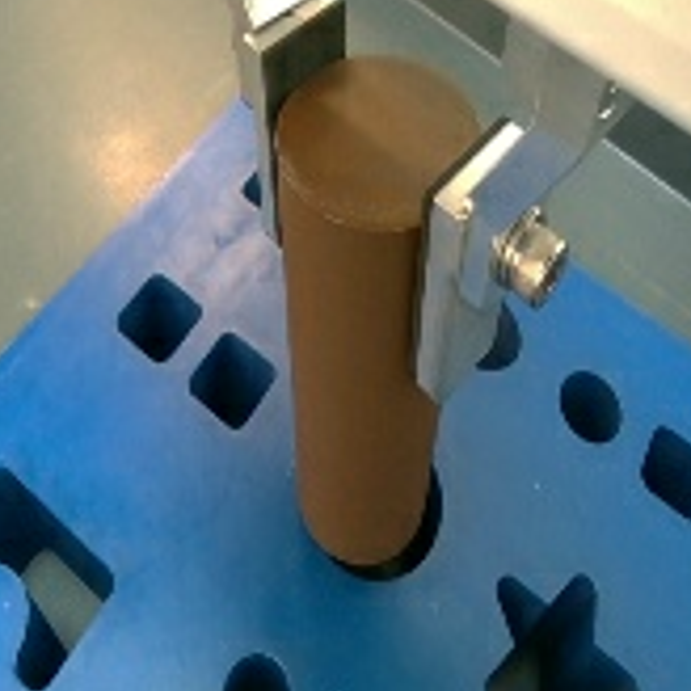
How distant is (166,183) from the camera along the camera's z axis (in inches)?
10.17

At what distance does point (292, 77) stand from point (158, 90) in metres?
0.249

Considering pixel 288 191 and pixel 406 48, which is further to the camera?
pixel 406 48

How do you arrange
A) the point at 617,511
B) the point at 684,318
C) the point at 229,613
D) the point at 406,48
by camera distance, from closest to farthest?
the point at 229,613, the point at 617,511, the point at 684,318, the point at 406,48

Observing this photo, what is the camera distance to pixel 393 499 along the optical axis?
0.551 ft

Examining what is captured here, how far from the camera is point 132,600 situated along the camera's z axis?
0.611 feet

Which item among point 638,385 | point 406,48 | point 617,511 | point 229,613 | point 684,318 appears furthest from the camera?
point 406,48

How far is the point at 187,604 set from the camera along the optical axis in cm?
18.7

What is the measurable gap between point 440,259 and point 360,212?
15 mm

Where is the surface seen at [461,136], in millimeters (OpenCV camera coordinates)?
(22, -30, 128)

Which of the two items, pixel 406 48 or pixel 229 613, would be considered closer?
pixel 229 613

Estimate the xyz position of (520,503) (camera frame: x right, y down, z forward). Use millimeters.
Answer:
(57, 39, 211)

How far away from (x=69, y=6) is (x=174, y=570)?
29.5cm

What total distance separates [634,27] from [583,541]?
162 mm

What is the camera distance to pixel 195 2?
0.395 m

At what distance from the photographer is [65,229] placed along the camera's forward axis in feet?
1.019

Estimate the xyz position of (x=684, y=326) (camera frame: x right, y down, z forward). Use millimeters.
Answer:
(164, -7, 318)

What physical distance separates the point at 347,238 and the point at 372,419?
1.57 inches

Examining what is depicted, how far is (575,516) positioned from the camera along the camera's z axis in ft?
0.693

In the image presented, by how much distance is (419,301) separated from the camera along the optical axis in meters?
0.126

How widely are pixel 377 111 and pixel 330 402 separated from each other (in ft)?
0.157

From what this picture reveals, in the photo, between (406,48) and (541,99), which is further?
(406,48)

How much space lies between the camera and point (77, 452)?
0.205 meters
